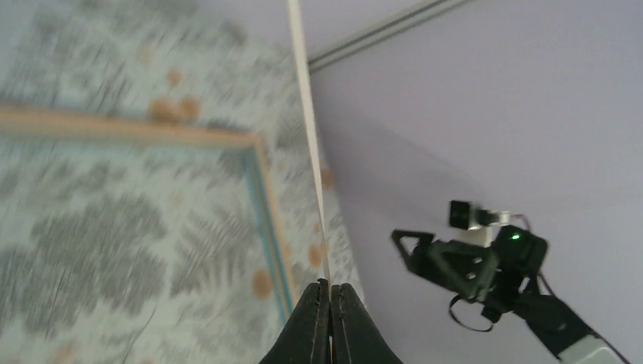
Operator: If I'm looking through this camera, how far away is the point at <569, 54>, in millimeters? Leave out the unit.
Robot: 544
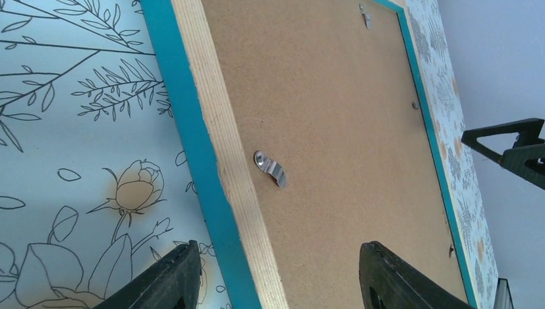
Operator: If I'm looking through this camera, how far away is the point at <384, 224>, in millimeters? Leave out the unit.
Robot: 222
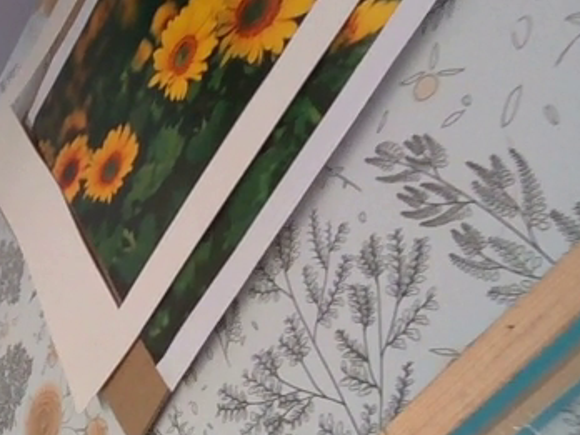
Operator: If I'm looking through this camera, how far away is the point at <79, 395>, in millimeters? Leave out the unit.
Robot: 355
